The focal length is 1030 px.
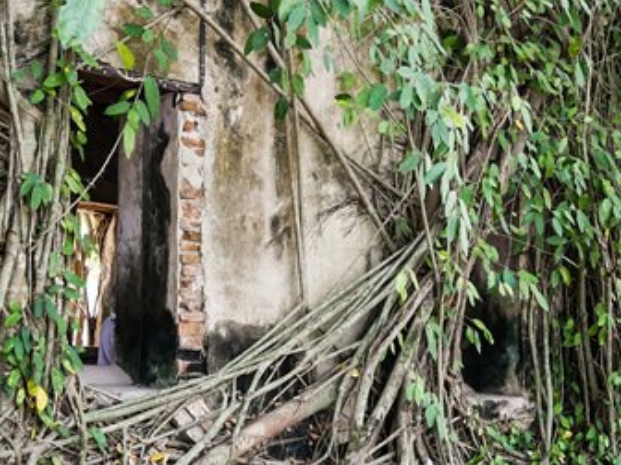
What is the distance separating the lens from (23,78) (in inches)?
161

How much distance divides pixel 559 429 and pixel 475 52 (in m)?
2.01

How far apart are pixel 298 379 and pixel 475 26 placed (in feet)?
6.64

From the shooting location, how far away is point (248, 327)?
15.9 feet

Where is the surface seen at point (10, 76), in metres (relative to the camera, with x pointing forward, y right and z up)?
(3.98, -1.17, 0.61)

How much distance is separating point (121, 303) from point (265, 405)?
0.93 meters

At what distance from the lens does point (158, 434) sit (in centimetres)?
427

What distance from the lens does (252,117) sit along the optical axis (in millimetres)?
4974

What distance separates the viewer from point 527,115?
497 cm

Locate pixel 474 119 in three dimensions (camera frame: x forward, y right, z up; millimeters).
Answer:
(5118, 809, 563)

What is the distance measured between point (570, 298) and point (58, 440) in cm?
293

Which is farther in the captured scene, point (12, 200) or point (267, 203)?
point (267, 203)

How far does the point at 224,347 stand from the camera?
15.7 ft

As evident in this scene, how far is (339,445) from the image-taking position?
4694mm

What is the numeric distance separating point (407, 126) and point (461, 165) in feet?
1.08

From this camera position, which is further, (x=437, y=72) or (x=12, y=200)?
(x=437, y=72)

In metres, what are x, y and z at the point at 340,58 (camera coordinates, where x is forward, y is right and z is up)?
(5.19, 0.15, 0.88)

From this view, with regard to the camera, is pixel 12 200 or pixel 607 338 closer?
pixel 12 200

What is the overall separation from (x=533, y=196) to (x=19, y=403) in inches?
107

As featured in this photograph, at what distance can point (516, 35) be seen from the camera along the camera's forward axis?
18.1 feet

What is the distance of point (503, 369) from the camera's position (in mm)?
5740
